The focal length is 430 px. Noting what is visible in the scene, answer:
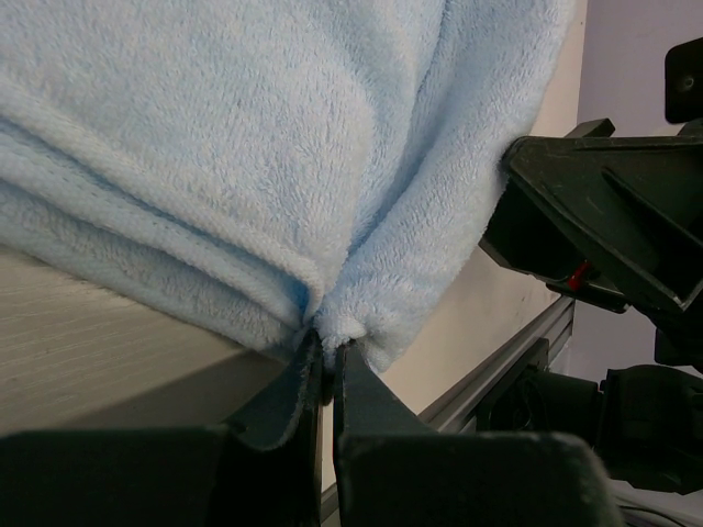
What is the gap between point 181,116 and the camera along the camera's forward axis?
9.5cm

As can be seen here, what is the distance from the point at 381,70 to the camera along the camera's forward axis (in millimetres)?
136

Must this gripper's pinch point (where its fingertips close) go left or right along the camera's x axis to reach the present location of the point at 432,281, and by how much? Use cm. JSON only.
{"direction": "right", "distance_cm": 3.3}

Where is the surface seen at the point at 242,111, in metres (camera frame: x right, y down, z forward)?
(-0.029, -0.039, 0.106)

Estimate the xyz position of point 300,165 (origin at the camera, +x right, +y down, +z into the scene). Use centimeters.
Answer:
(-1.6, -2.8, 11.6)

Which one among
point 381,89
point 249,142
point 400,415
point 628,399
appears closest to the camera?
point 400,415

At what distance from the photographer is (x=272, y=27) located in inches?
4.31

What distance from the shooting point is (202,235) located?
0.103m

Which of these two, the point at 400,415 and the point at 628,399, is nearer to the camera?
the point at 400,415

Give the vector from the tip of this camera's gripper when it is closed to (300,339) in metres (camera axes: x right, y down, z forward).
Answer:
(-0.010, -0.002, -0.014)

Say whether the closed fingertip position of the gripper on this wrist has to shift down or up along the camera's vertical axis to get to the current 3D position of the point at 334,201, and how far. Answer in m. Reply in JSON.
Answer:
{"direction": "up", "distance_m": 0.043}

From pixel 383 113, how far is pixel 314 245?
0.054 m

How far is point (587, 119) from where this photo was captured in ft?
1.923

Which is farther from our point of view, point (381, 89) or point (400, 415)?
point (381, 89)

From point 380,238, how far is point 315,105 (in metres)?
0.046

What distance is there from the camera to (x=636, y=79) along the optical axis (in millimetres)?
549

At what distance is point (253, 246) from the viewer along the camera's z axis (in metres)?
0.109

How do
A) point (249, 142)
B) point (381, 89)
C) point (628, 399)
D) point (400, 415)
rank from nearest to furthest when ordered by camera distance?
point (400, 415) → point (249, 142) → point (381, 89) → point (628, 399)

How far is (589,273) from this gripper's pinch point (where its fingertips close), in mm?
128

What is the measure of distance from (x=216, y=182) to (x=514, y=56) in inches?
4.43

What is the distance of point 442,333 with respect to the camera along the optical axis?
10.09 inches

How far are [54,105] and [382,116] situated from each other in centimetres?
9.3

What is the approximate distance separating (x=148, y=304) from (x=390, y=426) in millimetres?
67

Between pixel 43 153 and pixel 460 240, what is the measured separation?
0.116m

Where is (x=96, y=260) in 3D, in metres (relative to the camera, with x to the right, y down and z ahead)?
(-0.056, -0.001, 0.090)

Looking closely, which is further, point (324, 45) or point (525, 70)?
point (525, 70)

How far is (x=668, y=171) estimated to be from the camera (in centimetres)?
15.1
